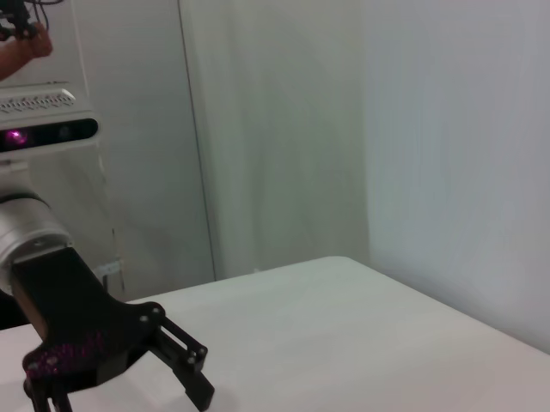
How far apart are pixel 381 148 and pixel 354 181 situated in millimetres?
96

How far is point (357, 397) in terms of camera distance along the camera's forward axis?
1.573ft

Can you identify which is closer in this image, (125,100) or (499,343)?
(499,343)

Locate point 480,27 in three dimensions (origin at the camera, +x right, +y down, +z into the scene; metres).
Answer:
(0.214, -0.192, 0.562)

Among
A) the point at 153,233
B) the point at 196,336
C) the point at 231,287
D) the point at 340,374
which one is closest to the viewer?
the point at 340,374

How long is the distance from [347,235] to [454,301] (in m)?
0.256

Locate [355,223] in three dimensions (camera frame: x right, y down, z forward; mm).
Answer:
(124, 27, 866)

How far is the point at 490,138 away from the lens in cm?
57.9

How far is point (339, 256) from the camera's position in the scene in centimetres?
93.4

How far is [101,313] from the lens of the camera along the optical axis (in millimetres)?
301

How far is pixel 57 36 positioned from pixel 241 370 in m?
1.246

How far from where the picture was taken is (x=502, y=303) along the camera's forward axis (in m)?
0.603

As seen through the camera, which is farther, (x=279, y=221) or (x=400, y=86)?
(x=279, y=221)

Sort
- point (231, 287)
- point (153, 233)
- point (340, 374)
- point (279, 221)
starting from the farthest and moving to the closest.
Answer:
point (153, 233) > point (279, 221) > point (231, 287) > point (340, 374)

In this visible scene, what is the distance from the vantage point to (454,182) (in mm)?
642

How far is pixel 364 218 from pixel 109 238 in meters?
1.081

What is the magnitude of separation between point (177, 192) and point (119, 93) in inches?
13.66

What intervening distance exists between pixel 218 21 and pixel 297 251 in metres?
0.608

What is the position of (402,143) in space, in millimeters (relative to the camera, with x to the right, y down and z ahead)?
(167, -88, 718)

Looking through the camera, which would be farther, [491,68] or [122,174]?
[122,174]

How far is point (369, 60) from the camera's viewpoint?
750 mm

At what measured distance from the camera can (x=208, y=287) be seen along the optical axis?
0.775 m

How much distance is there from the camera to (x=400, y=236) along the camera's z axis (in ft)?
2.498
